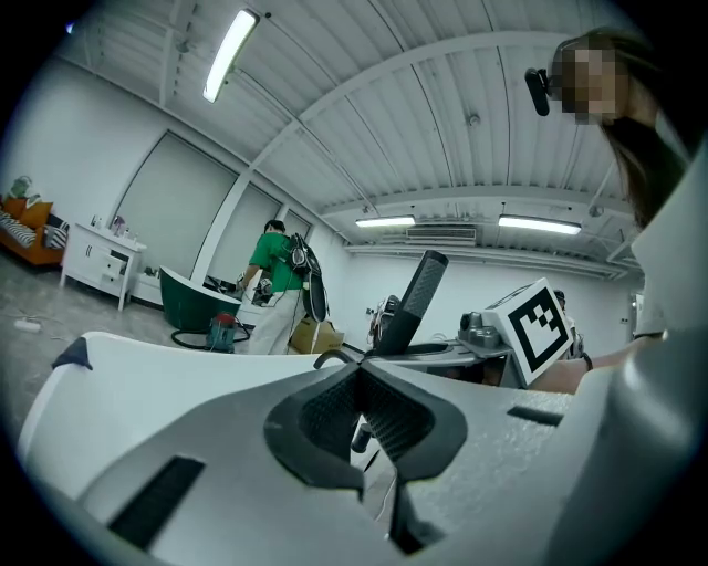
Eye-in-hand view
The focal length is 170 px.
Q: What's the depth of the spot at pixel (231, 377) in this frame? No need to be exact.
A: It's roughly 0.7 m from the lens.
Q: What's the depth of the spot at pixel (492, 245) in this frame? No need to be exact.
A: It's roughly 2.8 m from the lens.
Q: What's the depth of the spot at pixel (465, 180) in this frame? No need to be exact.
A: It's roughly 1.8 m from the lens.
